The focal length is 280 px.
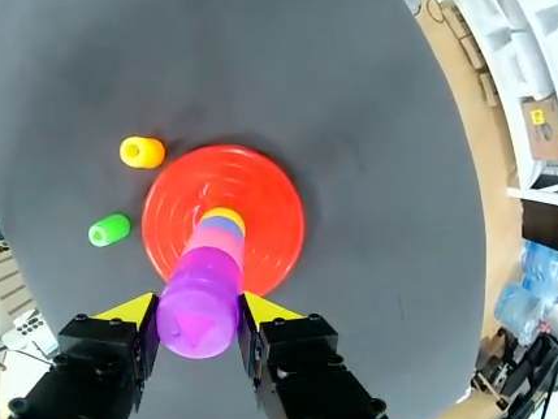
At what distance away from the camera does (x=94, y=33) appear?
234 millimetres

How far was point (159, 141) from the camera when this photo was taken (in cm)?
26.7

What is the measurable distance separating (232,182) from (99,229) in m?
0.139

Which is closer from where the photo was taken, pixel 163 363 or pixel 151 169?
pixel 151 169

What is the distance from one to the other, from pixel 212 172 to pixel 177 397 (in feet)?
1.085

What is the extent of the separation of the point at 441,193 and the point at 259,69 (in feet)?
0.879

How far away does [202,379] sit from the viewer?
0.315 m

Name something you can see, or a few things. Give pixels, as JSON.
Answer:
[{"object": "purple cylinder", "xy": [199, 307]}]

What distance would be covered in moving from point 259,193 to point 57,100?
27.9 cm

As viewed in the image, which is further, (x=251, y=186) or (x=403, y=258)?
(x=403, y=258)

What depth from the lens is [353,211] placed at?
11.89 inches

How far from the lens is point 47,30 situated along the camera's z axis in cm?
21.9

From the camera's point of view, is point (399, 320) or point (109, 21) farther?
point (399, 320)

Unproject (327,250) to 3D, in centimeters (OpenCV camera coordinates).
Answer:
(5.5, 4.5, 30.5)

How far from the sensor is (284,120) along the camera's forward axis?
0.279m

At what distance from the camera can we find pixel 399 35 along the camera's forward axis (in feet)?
0.911

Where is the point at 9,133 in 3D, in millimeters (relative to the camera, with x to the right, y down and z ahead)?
(-368, -108, 235)

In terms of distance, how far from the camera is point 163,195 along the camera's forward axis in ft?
0.832
